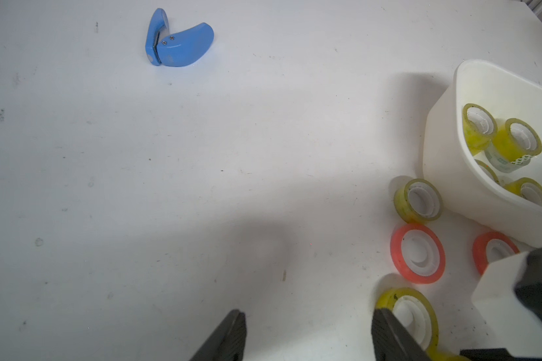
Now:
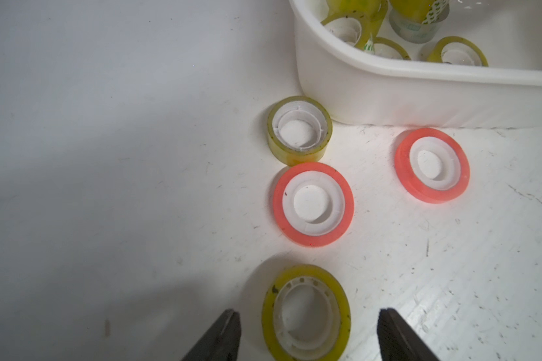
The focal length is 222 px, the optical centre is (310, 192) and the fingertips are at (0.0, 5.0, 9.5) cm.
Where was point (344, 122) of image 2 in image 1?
[447, 207]
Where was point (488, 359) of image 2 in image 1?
out of view
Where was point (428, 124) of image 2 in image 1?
[501, 231]
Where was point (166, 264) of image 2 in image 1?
[322, 252]
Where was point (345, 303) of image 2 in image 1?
[436, 326]
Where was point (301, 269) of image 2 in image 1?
[412, 292]
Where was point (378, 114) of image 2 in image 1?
[475, 213]
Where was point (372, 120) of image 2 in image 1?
[467, 214]
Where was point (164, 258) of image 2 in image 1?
[321, 247]
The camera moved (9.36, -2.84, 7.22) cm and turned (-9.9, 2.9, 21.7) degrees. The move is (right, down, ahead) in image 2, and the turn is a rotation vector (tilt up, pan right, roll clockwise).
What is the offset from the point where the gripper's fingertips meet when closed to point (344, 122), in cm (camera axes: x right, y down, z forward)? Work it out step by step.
In image 1: (447, 207)
Lens distortion: small
With the camera's turn undone = (447, 207) rotated by (9.9, -2.9, -21.7) degrees = (424, 120)
Shift in x = 424 - 344 = 80 px
Pixels from centre = 424 - 310 = 114 px
Depth = (focal length * move right - pixels from centre * move ahead) / shift = (222 * 9.36 - 114 * 7.22) / 80 = (2077.92 - 823.08) / 80 = 1254.84 / 80 = 15.7 cm
Right of the camera ~ 2.4 cm
Down from the camera ~ -4.7 cm
Offset = (right, down, depth) - fingertips = (2.4, -4.7, 15.7) - (0.0, 5.0, 9.5) = (2.4, -9.7, 6.2) cm
Would closing now pinch that exact spot? no
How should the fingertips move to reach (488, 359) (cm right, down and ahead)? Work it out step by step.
In image 1: out of view, so can't triangulate
Depth by eye ~ 13.4 cm
Right of the camera ~ 10.8 cm
Down from the camera ~ 9.5 cm
Offset = (right, down, depth) - fingertips = (10.8, 9.5, 13.4) - (0.0, 5.0, 9.5) = (10.8, 4.5, 3.9) cm
Would closing now pinch that exact spot? no
